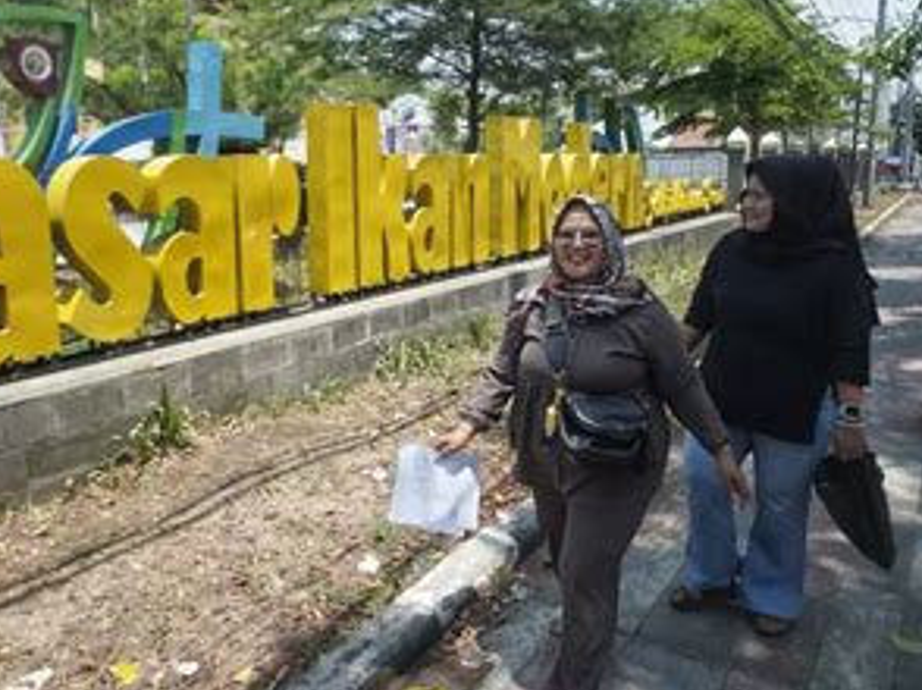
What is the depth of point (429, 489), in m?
2.838
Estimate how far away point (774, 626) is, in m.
3.309
